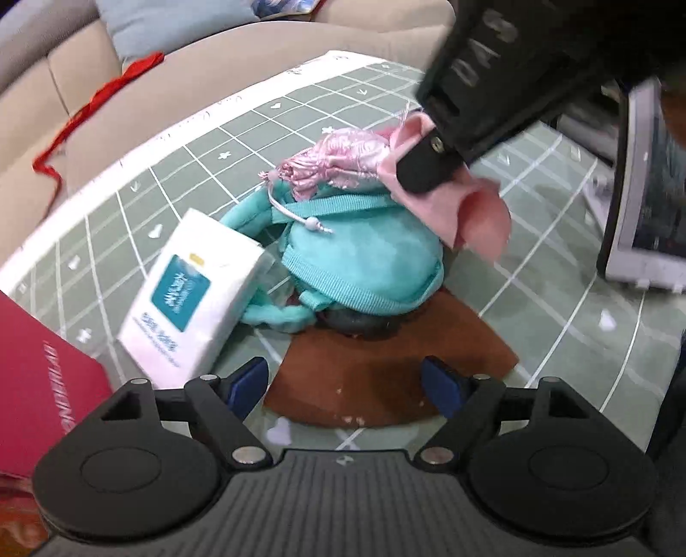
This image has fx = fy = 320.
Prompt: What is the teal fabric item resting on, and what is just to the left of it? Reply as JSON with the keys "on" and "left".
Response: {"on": "brown cloth", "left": "white box with a teal label"}

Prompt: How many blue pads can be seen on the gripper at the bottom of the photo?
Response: Two blue pads

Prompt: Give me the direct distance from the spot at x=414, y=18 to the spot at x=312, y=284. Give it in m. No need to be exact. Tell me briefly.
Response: 0.82 metres

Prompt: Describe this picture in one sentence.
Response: A black gripper with blue pads reaches towards a teal and pink fabric item on a brown cloth, with a white box beside it on a green-grey surface marked with white lines.

